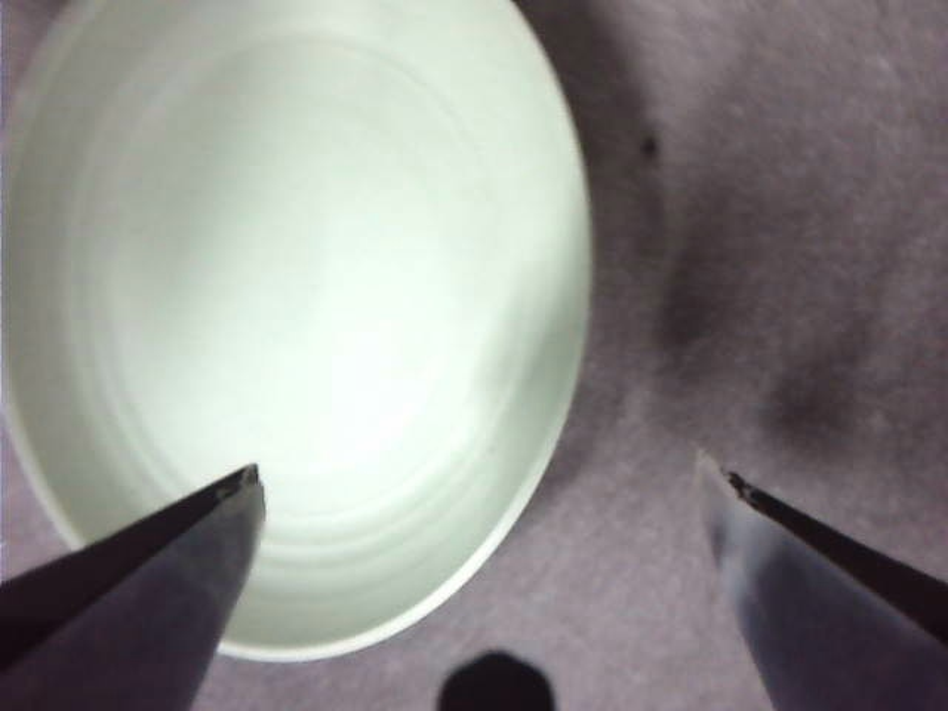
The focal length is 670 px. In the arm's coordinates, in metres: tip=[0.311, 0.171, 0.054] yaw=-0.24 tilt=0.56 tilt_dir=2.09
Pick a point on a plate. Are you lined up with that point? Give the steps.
Plate: at (298, 240)
Going straight down, the gripper lands at: (523, 467)
Offset right in the picture ≈ -0.072 m
Offset up in the picture ≈ 0.059 m
Picture right, in the arm's axes = (cos(yaw), sin(yaw)) = (cos(-0.24), sin(-0.24)) = (0.971, -0.238)
Picture up, in the arm's axes = (-sin(yaw), cos(yaw)) = (0.238, 0.971)
Move = offset right × picture right + offset up × picture up = -0.072 × (0.971, -0.238) + 0.059 × (0.238, 0.971) = (-0.056, 0.074) m
Goal = tip + move = (0.311, 0.171) + (-0.056, 0.074) = (0.255, 0.245) m
Distance to move = √((-0.056)² + 0.074²) = 0.093 m
Lined up (within 0.02 m)? 0.093 ≥ 0.02, so no
